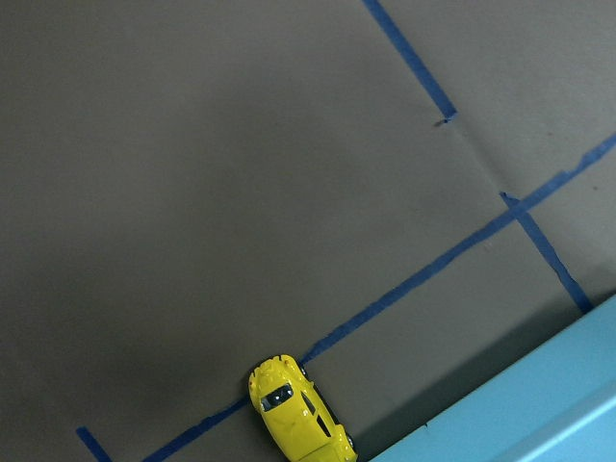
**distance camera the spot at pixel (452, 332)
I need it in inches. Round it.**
14 inches

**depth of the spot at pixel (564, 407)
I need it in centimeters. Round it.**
27 centimeters

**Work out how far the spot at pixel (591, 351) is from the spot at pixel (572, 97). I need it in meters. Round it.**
0.19 meters

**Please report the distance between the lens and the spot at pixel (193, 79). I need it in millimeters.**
344 millimeters

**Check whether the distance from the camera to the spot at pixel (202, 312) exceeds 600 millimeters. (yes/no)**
no

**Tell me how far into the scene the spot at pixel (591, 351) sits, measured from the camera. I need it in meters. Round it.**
0.30 meters

